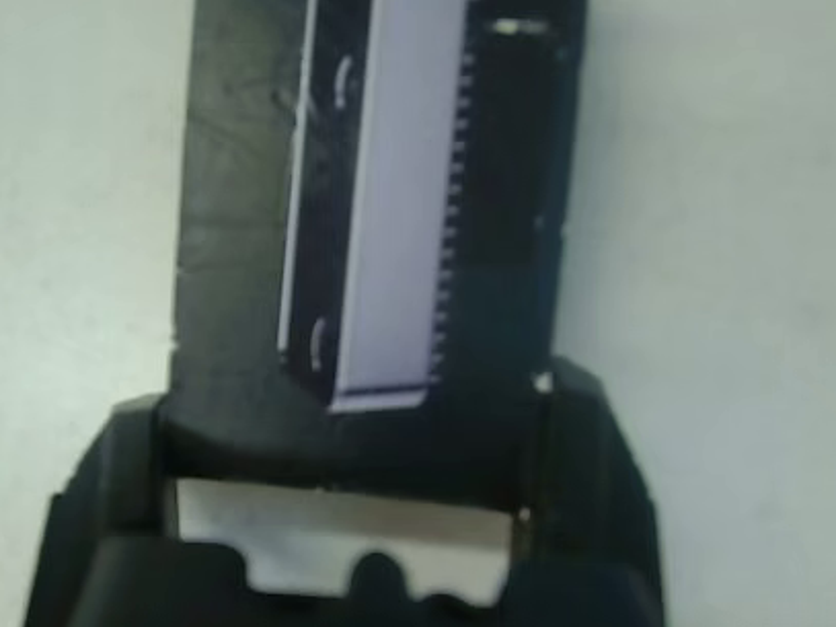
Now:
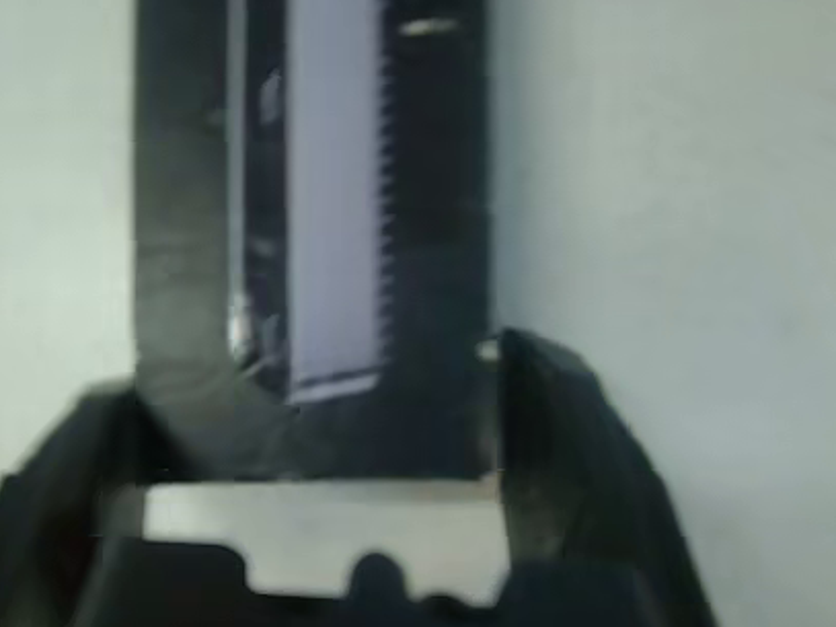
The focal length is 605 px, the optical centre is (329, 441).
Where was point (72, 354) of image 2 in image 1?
[143, 341]
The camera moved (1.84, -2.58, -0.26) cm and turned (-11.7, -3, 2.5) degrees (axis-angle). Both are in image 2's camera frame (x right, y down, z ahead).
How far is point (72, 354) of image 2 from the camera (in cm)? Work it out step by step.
In image 1: (143, 341)
Lens distortion: small
Without the rotation = (143, 341) rotated by (11.7, 3, -2.5) degrees = (161, 218)
Parallax in y = 218 - 354 = -136 px
Pixels from centre = 218 - 441 = -223 px
Depth = (focal length * move down - pixels from centre * move ahead) / parallax = (605 * (-2.58) - (-223) * (-0.26)) / (-136) = (-1560.9 - 57.98) / (-136) = -1618.88 / (-136) = 11.9 cm
